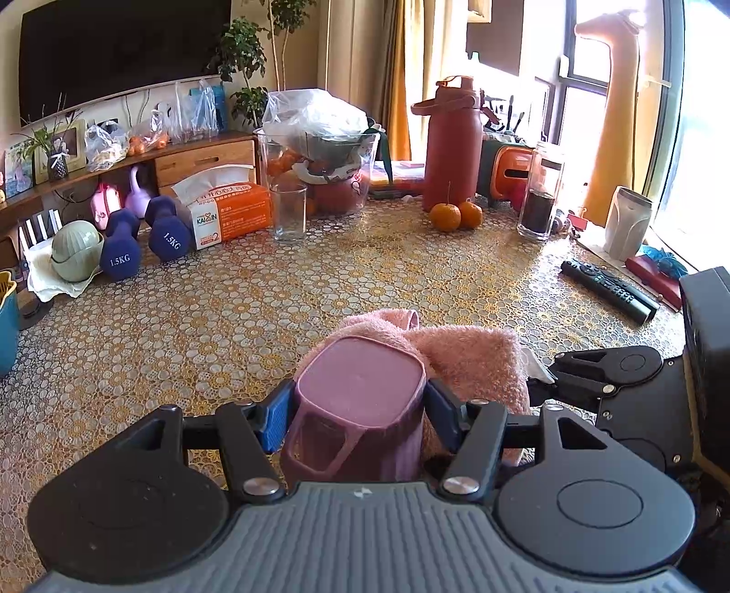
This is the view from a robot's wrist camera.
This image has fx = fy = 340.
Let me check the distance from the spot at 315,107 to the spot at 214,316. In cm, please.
approximately 33.7cm

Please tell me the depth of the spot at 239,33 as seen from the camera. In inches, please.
approximately 45.8in

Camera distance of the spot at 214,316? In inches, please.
approximately 13.4in

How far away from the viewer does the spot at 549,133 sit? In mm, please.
approximately 2379mm

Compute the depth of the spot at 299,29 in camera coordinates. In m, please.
approximately 1.373m

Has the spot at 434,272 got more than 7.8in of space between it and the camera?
yes

